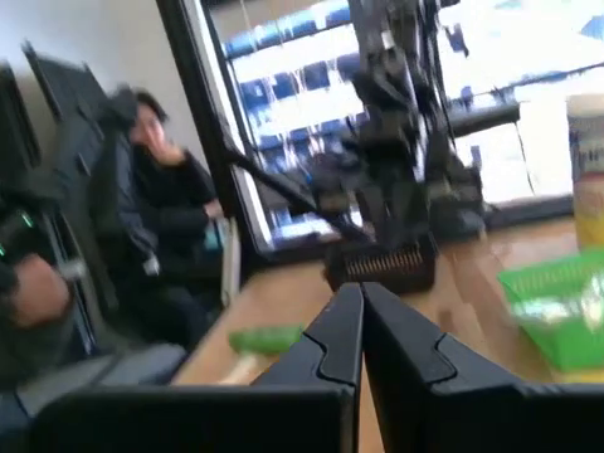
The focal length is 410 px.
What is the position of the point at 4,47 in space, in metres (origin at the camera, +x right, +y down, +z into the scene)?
(-1.594, -0.963, 2.268)

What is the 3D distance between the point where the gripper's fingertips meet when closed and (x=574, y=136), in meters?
0.492

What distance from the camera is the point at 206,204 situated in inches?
68.31

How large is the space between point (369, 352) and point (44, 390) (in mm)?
2705

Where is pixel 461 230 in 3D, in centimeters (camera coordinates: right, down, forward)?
(26.6, 0.7, 66.2)

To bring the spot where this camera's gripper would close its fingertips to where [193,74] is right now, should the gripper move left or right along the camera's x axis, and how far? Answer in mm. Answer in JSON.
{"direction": "left", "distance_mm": 194}

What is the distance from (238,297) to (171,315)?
79.5 centimetres

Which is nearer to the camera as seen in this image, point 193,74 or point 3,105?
point 193,74

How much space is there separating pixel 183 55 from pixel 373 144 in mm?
409

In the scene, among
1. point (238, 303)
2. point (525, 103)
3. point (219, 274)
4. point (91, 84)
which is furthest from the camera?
point (91, 84)

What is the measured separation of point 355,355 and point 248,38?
3598 millimetres

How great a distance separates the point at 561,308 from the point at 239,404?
1.179ft

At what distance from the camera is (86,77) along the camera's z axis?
265.2 cm

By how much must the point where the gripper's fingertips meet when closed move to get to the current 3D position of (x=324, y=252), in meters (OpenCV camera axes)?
(0.024, 0.028, 0.636)

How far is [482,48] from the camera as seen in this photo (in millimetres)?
3120

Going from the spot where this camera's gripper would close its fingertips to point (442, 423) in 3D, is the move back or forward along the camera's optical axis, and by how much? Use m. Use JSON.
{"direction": "back", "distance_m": 0.057}

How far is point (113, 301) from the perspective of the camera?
1.550 metres

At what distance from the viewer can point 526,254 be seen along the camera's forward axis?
0.551 m

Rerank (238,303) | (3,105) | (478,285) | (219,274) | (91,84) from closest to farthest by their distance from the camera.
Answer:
(478,285), (238,303), (219,274), (3,105), (91,84)

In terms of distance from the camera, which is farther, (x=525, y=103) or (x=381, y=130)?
(x=525, y=103)

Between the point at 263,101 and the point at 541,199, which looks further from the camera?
the point at 263,101

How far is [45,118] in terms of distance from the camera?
2395 mm

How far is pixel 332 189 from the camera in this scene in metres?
0.458

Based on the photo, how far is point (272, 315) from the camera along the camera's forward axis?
0.590 meters

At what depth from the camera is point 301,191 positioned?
726mm

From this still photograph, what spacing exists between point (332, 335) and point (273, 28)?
139.27 inches

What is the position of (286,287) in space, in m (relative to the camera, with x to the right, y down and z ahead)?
(-0.024, 0.100, 0.671)
